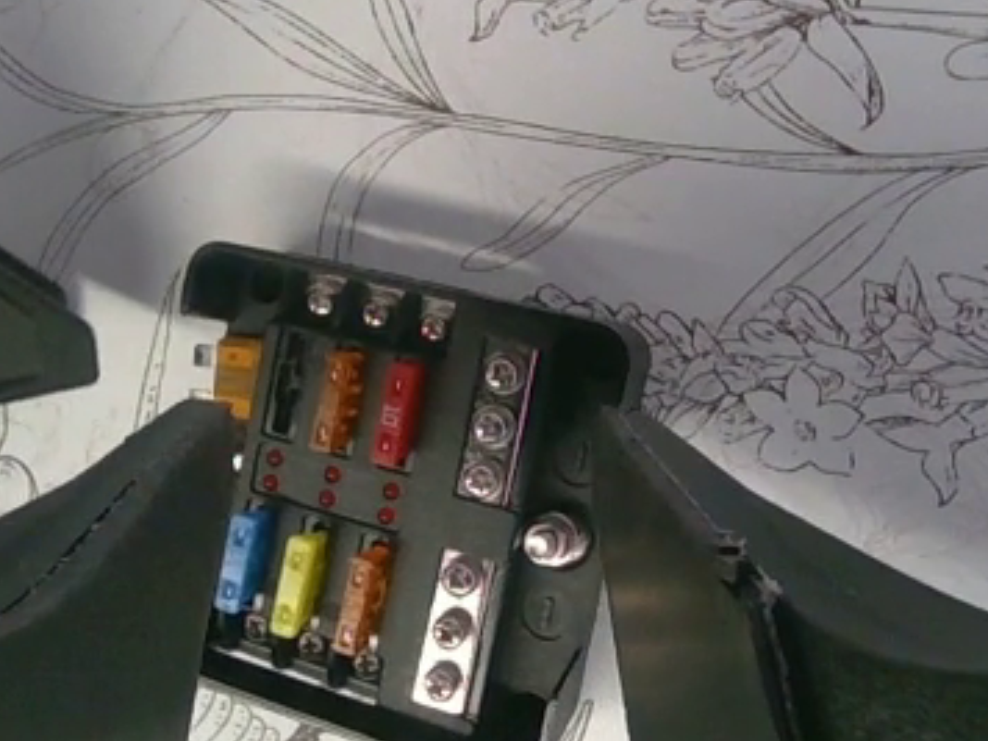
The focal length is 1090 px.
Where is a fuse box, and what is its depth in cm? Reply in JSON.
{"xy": [409, 581], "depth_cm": 20.4}
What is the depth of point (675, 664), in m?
0.103
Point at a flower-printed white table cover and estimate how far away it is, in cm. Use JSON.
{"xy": [803, 1], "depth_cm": 20.9}
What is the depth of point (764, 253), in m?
0.211
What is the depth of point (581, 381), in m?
0.204
